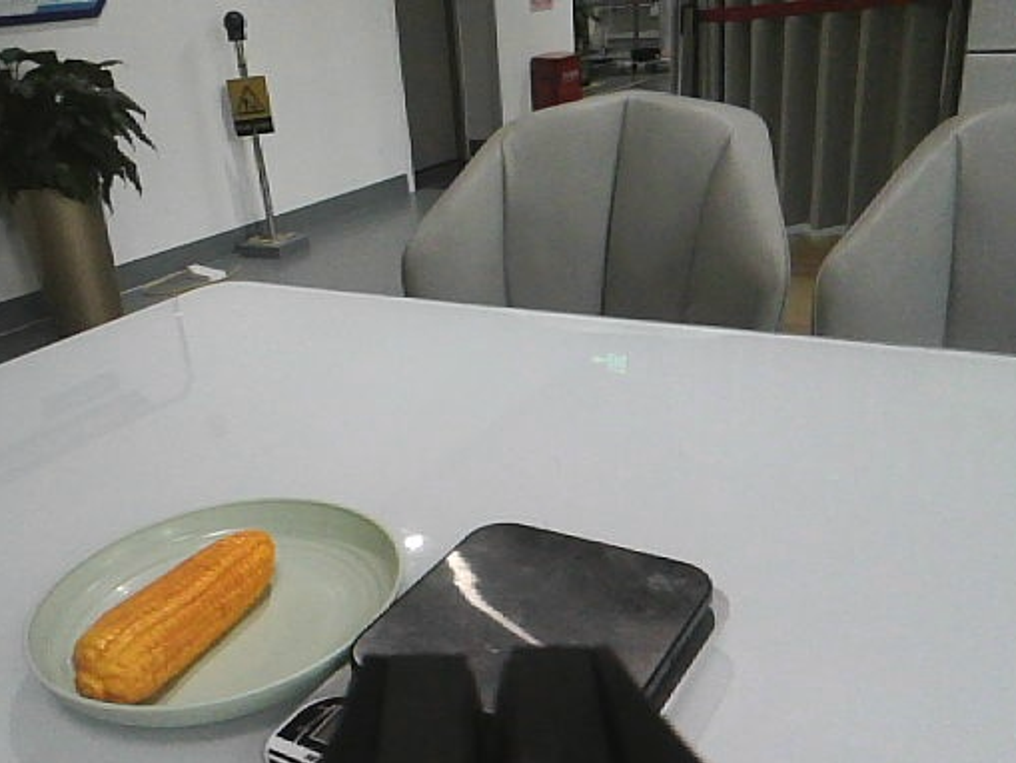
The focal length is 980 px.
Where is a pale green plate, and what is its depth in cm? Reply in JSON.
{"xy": [336, 578], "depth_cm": 56.4}
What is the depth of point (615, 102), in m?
1.241
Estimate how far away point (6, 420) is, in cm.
85.7
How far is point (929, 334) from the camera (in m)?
1.050
